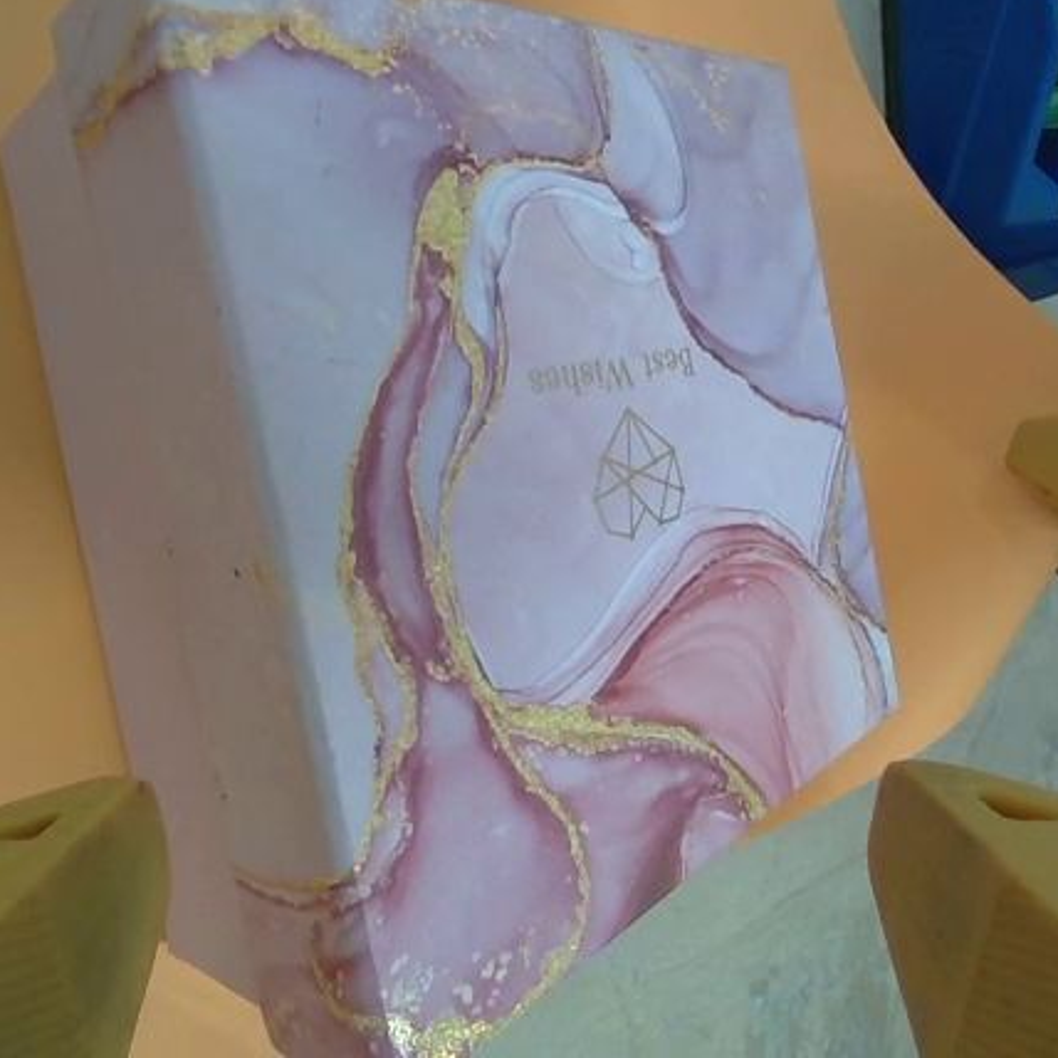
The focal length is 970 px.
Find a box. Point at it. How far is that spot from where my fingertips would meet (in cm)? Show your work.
Where the fingertips would meet: pixel (510, 810), depth ≈ 9.4 cm
Box: pixel (537, 441), depth ≈ 15.0 cm
Ahead = object depth - fingertip depth = 15.0 - 9.4 = 5.6 cm
Right of the fingertips ≈ 0.5 cm
Down from the fingertips ≈ -3.7 cm
Total distance = √(ahead² + right² + down²) = √(5.6² + 0.5² + (-3.7)²) = 6.7 cm
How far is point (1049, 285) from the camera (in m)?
0.389
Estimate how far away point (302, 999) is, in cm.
12.7
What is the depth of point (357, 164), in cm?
13.0
